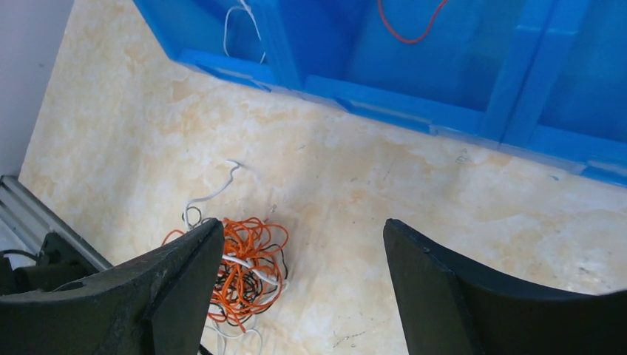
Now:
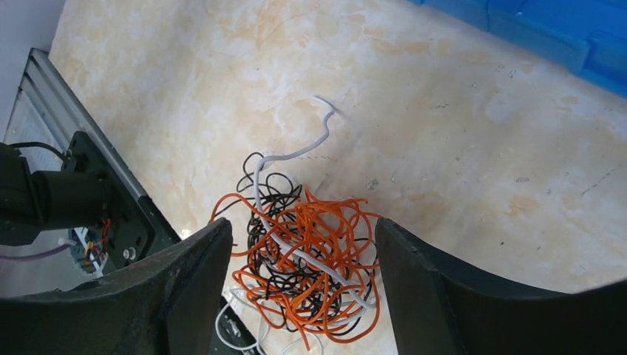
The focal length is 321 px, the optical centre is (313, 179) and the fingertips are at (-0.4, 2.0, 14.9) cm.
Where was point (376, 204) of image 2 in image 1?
[278, 221]
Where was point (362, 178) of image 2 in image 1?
[266, 206]
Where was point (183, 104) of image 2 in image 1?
[137, 188]
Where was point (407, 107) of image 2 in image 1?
[283, 153]
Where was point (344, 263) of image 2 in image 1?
[253, 256]
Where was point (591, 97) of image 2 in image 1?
[373, 124]
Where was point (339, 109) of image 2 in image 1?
[244, 164]
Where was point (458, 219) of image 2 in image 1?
[326, 214]
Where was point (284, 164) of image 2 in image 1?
[215, 212]
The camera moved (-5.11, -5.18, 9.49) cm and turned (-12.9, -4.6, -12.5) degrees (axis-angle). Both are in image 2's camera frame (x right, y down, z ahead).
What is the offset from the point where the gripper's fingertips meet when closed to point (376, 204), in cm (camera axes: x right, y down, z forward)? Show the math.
In image 1: (278, 221)
Lens distortion: small
Without the rotation = (278, 221) rotated by (12.9, 4.6, 12.5) degrees = (304, 143)
Disparity in x = 304 - 376 = -72 px
Pixels from centre = 304 - 313 = -9 px
Depth = (focal length × move right - pixels from centre × move ahead) / disparity = (321 × (-5.11) - (-9) × 9.49) / (-72) = (-1640.31 - (-85.41)) / (-72) = -1554.9 / (-72) = 21.6 cm
Right of the camera = (x - centre x) × depth / focal length = (376 - 313) × 21.6 / 321 = 4.2 cm
Down from the camera = (y - centre y) × depth / focal length = (204 - 179) × 21.6 / 321 = 1.7 cm
From the fingertips = (right, down, depth) - fingertips = (4.2, 1.7, 21.6) - (-0.4, 2.0, 14.9) = (4.6, -0.3, 6.7) cm
Between the fingers? no
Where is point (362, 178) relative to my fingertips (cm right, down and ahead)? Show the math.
In image 1: (266, 206)
Lens distortion: small
Without the rotation = (266, 206) rotated by (12.9, 4.6, 12.5) degrees = (295, 126)
Disparity in x = 295 - 362 = -67 px
Pixels from centre = 295 - 313 = -18 px
Depth = (focal length × move right - pixels from centre × move ahead) / disparity = (321 × (-5.11) - (-18) × 9.49) / (-67) = (-1640.31 - (-170.82)) / (-67) = -1469.49 / (-67) = 21.9 cm
Right of the camera = (x - centre x) × depth / focal length = (362 - 313) × 21.9 / 321 = 3.3 cm
Down from the camera = (y - centre y) × depth / focal length = (178 - 179) × 21.9 / 321 = -0.1 cm
From the fingertips = (right, down, depth) - fingertips = (3.3, -0.1, 21.9) - (-0.4, 2.0, 14.9) = (3.7, -2.1, 7.0) cm
Between the fingers? no
